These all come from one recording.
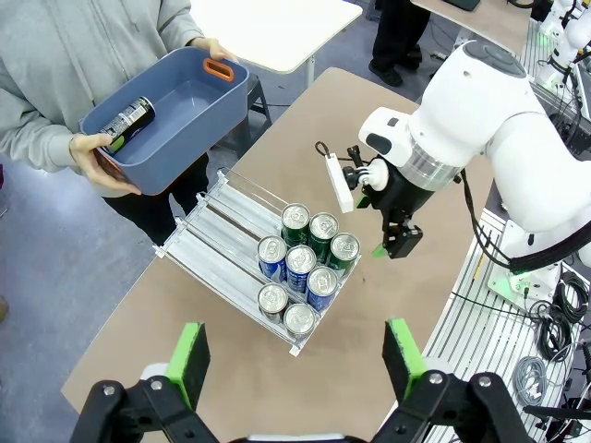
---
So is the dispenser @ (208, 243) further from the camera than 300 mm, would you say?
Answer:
Yes
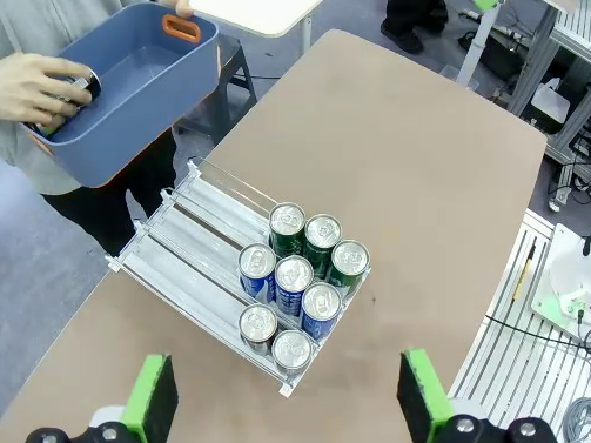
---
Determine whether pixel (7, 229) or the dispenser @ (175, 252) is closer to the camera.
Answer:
The dispenser @ (175, 252)
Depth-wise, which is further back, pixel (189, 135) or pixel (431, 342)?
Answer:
Pixel (189, 135)
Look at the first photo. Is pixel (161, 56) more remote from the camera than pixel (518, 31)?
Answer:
No
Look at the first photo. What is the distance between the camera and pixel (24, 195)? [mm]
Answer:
About 1788 mm
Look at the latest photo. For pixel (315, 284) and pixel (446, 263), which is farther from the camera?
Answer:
Pixel (446, 263)
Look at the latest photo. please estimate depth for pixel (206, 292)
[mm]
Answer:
About 679 mm
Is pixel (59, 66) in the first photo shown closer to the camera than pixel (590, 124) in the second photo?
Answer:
Yes
